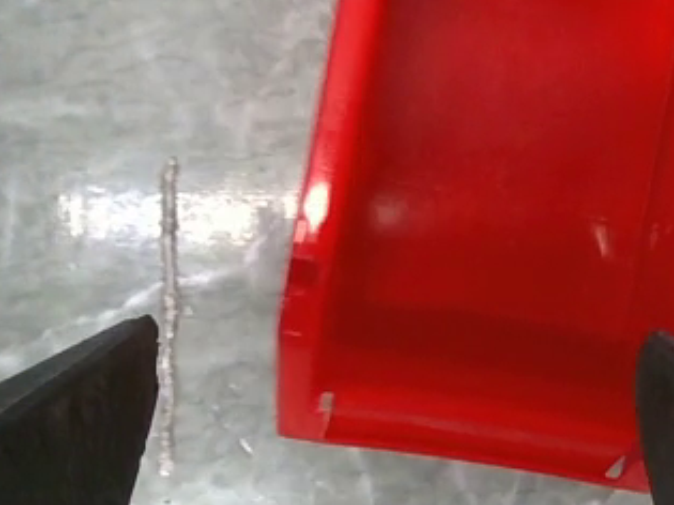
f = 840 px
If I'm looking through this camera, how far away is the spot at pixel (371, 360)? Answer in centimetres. 26.9 cm
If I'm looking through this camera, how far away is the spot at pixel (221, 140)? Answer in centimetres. 28.1 cm
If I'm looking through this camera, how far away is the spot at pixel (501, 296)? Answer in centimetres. 28.1 cm
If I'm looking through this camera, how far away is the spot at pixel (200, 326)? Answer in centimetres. 28.6 cm
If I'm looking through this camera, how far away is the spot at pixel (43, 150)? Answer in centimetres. 28.3 cm
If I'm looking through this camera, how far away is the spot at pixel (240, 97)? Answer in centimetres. 27.9 cm
